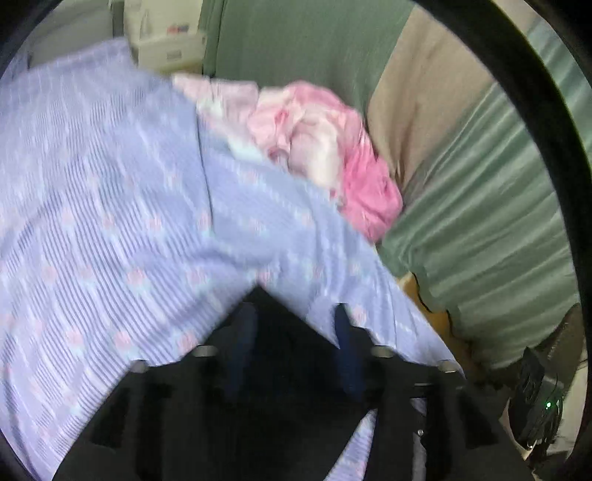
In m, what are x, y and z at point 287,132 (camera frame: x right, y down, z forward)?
(-0.016, -0.396, 0.690)

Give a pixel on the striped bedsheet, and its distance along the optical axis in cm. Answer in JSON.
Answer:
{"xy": [111, 207], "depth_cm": 23.1}

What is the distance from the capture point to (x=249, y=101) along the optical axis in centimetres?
66.1

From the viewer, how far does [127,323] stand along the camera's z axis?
19.0cm

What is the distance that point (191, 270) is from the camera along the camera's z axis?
239 millimetres

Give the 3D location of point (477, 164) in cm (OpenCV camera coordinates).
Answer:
(55.8, -26.3, 48.6)

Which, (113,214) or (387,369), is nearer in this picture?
(387,369)

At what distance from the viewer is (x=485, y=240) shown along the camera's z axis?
1.958 ft

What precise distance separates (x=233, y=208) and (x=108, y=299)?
0.626ft

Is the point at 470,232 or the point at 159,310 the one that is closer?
the point at 159,310

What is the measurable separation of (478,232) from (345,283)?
0.667 metres

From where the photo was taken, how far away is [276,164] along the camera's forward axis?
1.036 ft

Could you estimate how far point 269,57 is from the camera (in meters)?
0.821

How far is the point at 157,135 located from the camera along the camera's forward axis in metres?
0.300

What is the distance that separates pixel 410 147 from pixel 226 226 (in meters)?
0.720

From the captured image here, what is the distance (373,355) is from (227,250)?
0.213 metres

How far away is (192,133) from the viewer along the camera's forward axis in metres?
0.318

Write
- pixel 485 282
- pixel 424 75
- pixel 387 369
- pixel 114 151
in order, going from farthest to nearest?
pixel 485 282 > pixel 424 75 > pixel 114 151 > pixel 387 369
